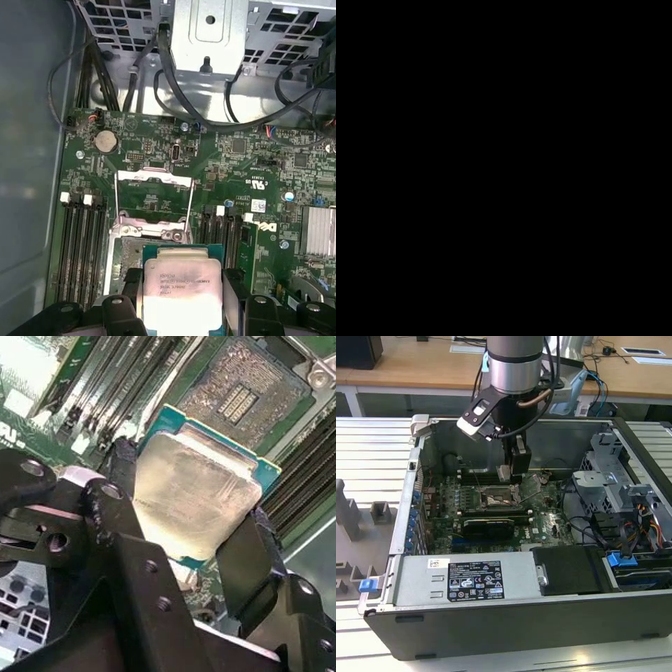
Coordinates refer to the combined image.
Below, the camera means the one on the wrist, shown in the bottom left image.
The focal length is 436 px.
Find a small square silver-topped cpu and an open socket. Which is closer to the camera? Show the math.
Small square silver-topped cpu: at (194, 495), depth ≈ 14.3 cm
Open socket: at (246, 383), depth ≈ 22.0 cm
Depths: 14.3 < 22.0
Closer: small square silver-topped cpu
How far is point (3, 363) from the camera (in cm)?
22.0
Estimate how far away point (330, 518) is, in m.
0.264
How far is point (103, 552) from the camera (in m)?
0.092
